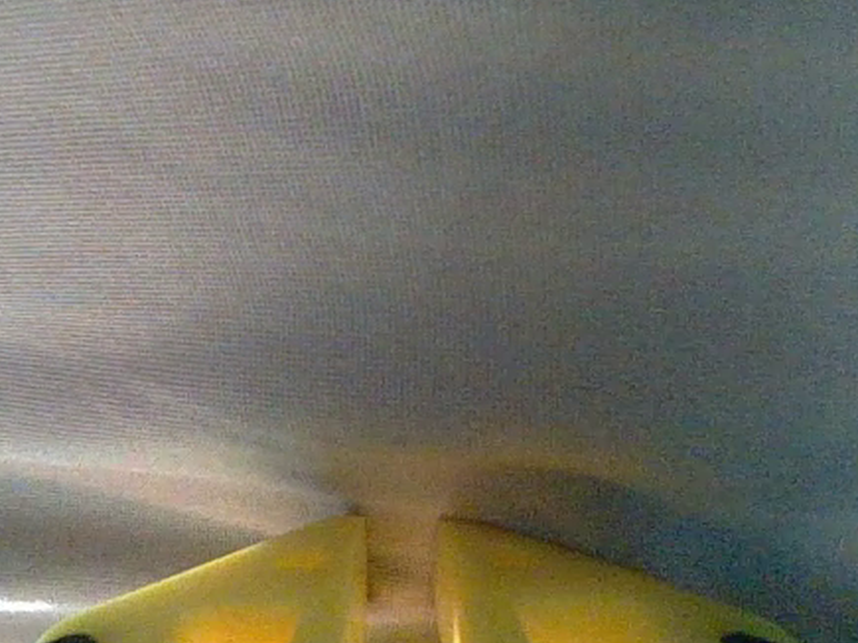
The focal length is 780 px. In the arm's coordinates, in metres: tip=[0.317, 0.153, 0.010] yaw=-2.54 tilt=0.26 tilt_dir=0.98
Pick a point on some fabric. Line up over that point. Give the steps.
Fabric: pixel (261, 160)
Spot straight below the gripper: (406, 548)
Offset right in the picture ≈ -0.013 m
Offset up in the picture ≈ 0.050 m
Picture right, in the arm's axes = (cos(yaw), sin(yaw)) = (cos(-2.54), sin(-2.54)) = (-0.824, -0.566)
Picture up, in the arm's axes = (-sin(yaw), cos(yaw)) = (0.566, -0.824)
Move = offset right · picture right + offset up · picture up = -0.013 · (-0.824, -0.566) + 0.050 · (0.566, -0.824) = (0.039, -0.034) m
Goal = tip + move = (0.317, 0.153) + (0.039, -0.034) = (0.356, 0.119) m
Length of the move = √(0.039² + (-0.034)²) = 0.052 m
Lined up before the move (within 0.02 m)? 0.052 ≥ 0.02, so no
